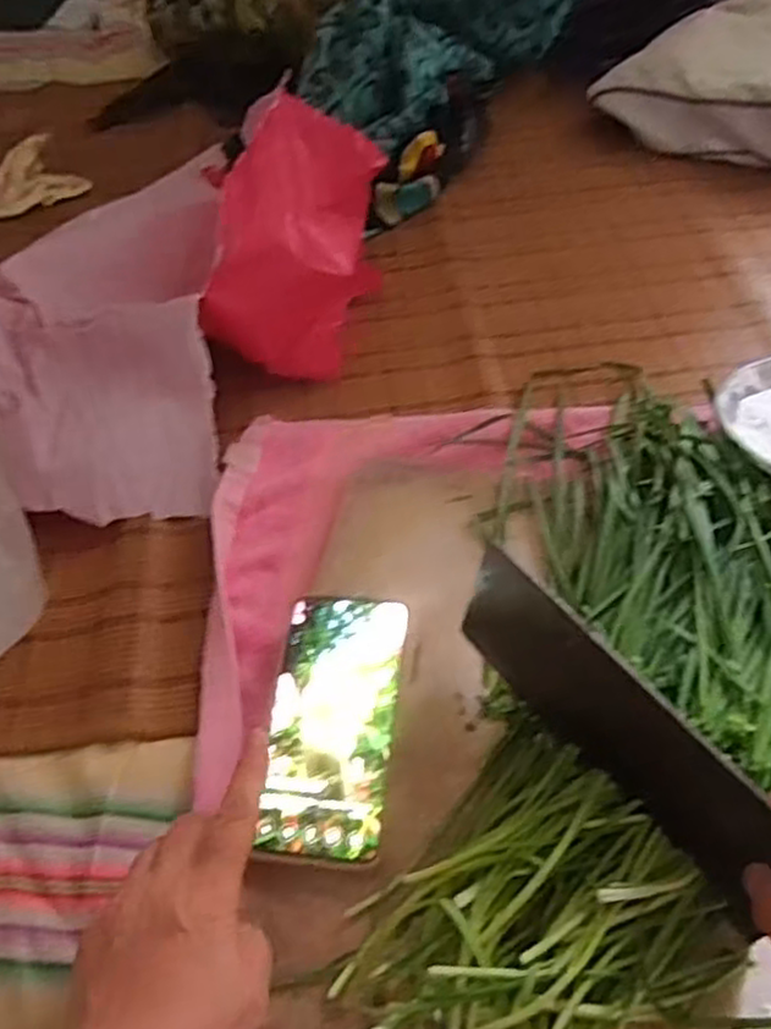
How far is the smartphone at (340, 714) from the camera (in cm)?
45.3
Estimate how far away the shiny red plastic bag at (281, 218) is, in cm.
67.4
